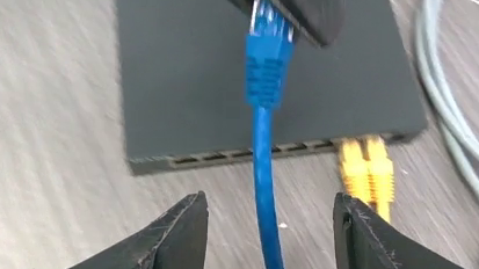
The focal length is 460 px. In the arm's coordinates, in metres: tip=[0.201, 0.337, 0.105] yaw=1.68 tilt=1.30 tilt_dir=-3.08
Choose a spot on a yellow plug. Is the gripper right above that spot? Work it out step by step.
Yellow plug: at (379, 162)
Spot straight below the gripper: (271, 210)
Error right in the image ~ 0.067 m
Error up in the image ~ 0.051 m
Image right, in the arm's axes = (cos(yaw), sin(yaw)) = (cos(1.68), sin(1.68)) = (-0.109, 0.994)
Image up, in the arm's axes = (-sin(yaw), cos(yaw)) = (-0.994, -0.109)
Move = error right * image right + error up * image up = 0.067 * (-0.109, 0.994) + 0.051 * (-0.994, -0.109) = (-0.058, 0.061) m
Target = tip + move = (0.201, 0.337) + (-0.058, 0.061) = (0.143, 0.398) m
Distance to move = sqrt((-0.058)**2 + 0.061**2) = 0.084 m
Lined up (within 0.02 m)? 0.084 >= 0.02, so no
